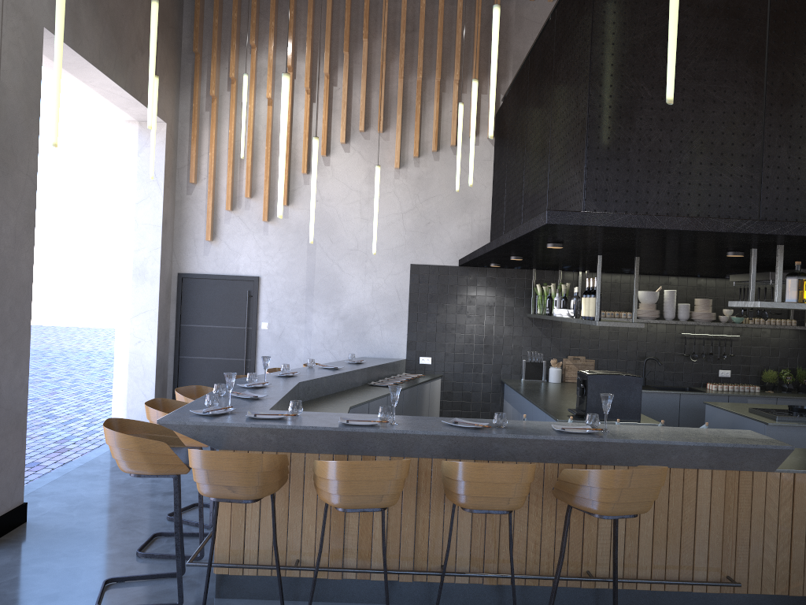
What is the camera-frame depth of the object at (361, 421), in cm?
413.9
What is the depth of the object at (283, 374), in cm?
644.3
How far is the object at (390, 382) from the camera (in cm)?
765.9
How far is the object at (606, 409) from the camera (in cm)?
425.6
